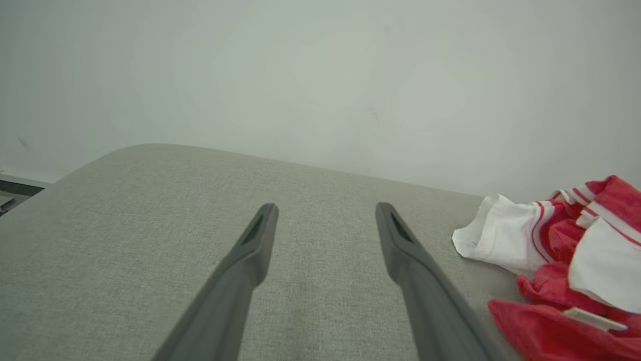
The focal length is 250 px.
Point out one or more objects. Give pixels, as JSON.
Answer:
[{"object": "garment", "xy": [561, 250]}]

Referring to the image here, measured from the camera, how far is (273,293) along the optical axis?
18.9cm

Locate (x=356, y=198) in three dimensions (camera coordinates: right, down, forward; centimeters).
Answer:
(5.0, 3.3, 33.4)

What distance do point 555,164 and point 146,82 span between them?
1.025 meters

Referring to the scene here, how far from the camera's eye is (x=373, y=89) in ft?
1.781

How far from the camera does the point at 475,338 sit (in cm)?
5.2

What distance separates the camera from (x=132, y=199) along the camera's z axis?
257mm

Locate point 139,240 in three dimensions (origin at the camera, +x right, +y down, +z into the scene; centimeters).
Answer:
(-15.5, 5.7, 21.0)

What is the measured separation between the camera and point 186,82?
53.0 centimetres

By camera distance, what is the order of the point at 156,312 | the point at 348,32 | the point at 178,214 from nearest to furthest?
the point at 156,312 < the point at 178,214 < the point at 348,32

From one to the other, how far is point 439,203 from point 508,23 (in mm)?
422

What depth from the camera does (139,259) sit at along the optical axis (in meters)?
0.193

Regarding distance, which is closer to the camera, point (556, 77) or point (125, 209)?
point (125, 209)

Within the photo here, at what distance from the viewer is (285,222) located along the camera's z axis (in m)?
0.260

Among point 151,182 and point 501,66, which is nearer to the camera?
point 151,182

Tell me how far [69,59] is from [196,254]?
2.004 ft

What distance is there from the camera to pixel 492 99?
557 mm

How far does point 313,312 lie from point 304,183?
18.8 cm
